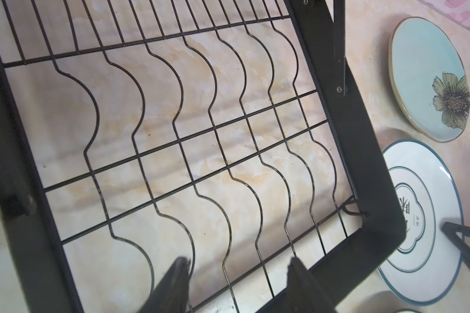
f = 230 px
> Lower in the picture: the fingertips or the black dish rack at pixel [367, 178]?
The fingertips.
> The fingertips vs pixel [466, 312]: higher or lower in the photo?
Higher.
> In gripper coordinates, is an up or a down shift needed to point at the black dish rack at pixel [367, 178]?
Down.
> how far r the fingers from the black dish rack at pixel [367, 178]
213 mm.
